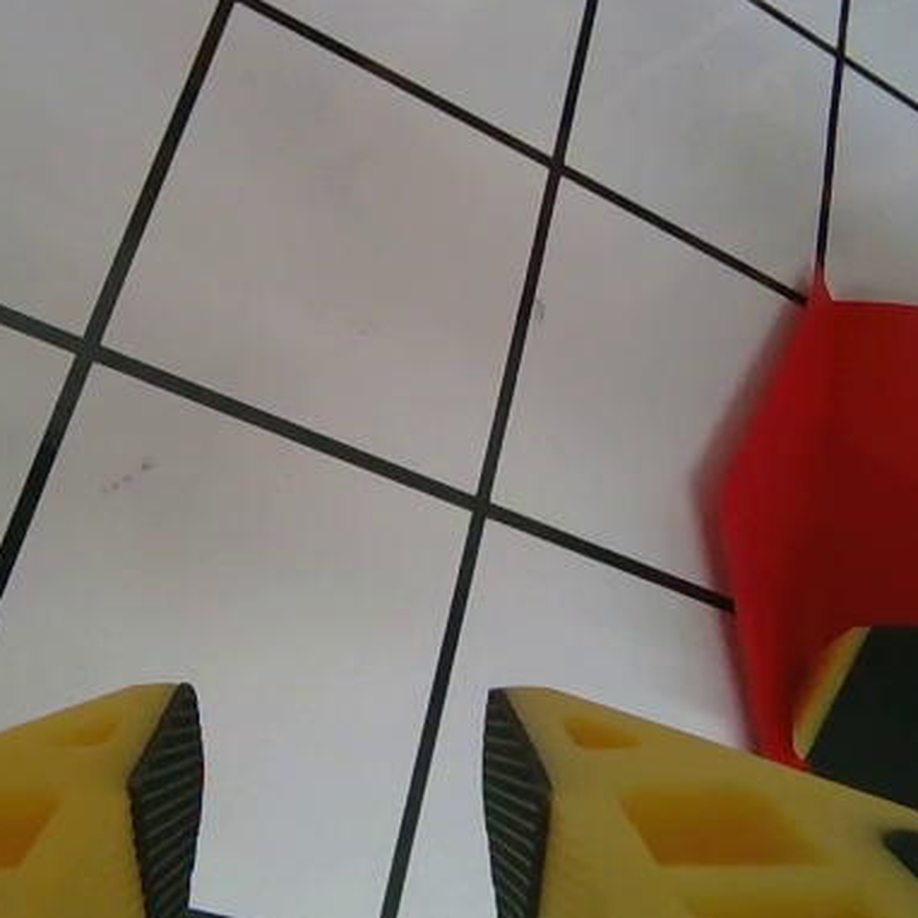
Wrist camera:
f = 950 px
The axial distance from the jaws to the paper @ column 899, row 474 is 17.9 cm.
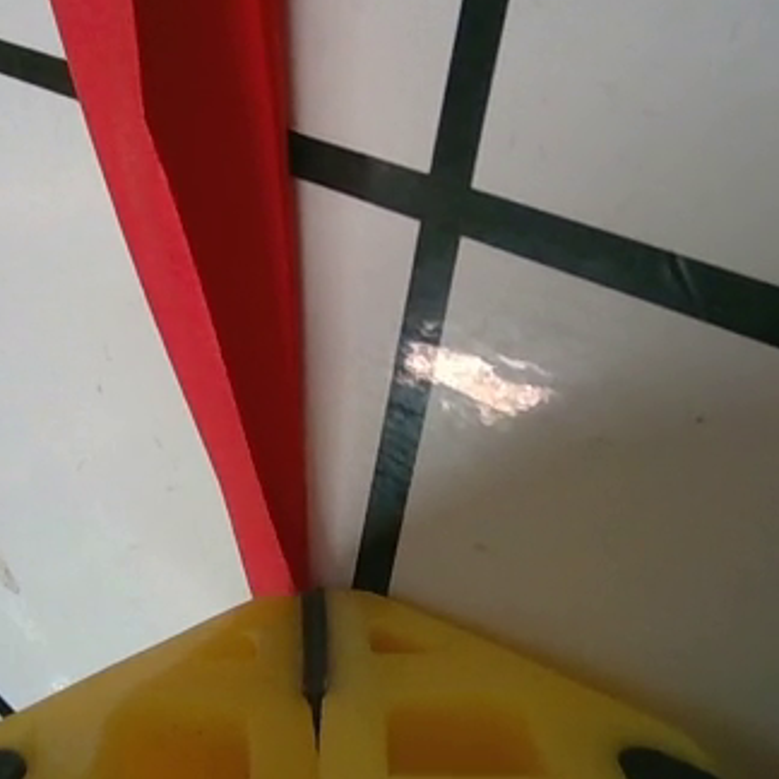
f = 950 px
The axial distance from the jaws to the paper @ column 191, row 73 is 1.5 cm.
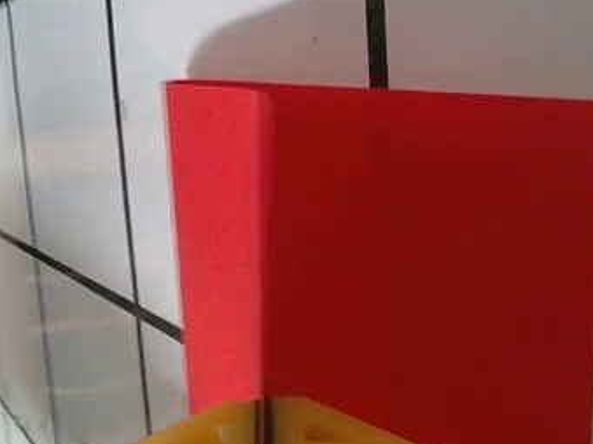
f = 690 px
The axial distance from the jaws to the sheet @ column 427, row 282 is 0.6 cm.
